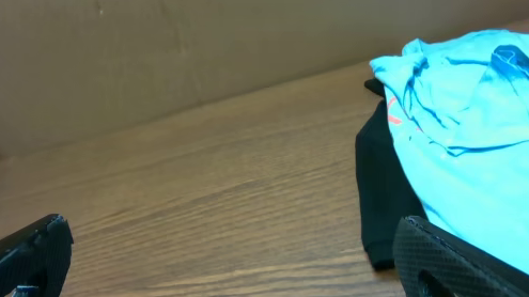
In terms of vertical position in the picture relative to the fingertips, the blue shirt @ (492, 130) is further up.
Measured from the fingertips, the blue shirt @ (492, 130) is 14 in away.
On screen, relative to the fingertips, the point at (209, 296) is lower.
